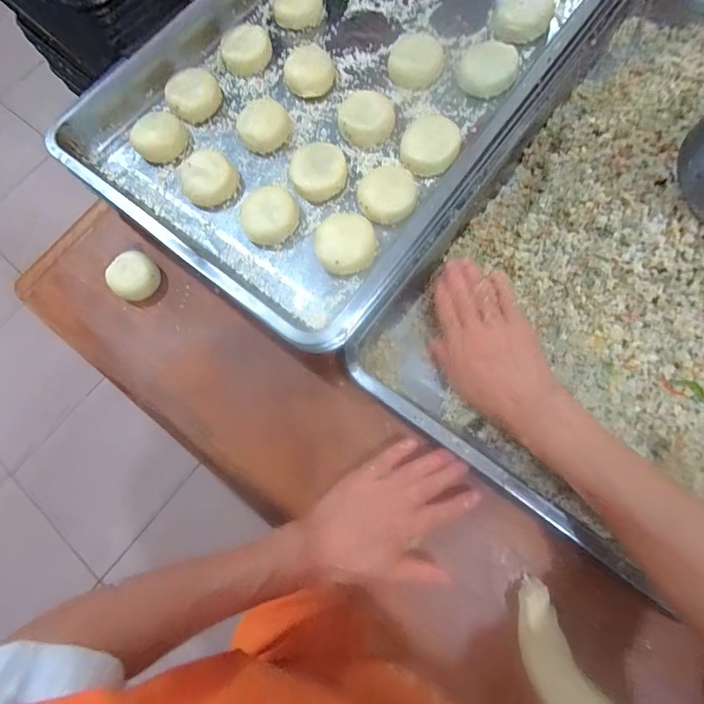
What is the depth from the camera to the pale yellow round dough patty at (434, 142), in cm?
40.6
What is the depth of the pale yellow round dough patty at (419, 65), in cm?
43.5
